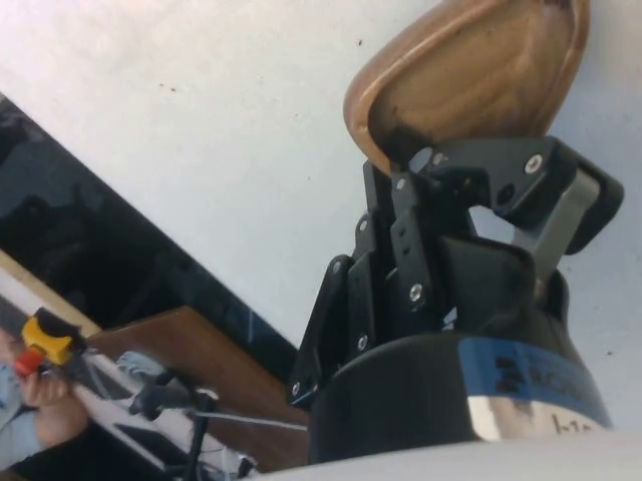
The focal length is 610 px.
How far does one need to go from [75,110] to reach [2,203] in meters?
1.257

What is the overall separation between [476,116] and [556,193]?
0.080 m

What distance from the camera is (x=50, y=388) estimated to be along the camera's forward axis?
129.4 centimetres

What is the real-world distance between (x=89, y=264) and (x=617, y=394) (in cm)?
116.3

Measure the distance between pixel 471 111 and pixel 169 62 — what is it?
0.742 ft

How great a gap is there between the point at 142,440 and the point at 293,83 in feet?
4.345

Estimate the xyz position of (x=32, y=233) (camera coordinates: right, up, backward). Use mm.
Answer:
(-693, 41, -1464)

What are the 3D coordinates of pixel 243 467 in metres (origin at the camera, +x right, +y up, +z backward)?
(-0.154, -0.414, -1.172)

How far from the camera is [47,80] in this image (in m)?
0.455

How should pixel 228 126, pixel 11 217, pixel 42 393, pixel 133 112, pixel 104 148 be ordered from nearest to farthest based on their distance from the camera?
pixel 228 126, pixel 133 112, pixel 104 148, pixel 42 393, pixel 11 217

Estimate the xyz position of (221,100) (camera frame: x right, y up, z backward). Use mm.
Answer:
(-65, 95, -387)

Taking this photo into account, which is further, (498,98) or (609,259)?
(609,259)

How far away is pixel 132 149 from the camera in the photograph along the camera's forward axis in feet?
1.557

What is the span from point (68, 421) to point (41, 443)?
0.457 ft

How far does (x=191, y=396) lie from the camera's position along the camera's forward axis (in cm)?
92.6

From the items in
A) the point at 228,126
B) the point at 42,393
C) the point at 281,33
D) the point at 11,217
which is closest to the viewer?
the point at 281,33

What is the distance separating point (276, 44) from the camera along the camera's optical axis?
0.333 metres

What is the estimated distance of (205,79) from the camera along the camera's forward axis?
0.380 m

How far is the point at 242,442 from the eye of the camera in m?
1.094

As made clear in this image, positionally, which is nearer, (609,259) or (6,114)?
(609,259)

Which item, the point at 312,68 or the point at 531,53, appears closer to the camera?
the point at 531,53

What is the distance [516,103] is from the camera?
0.223m

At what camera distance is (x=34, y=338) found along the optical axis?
3.397ft
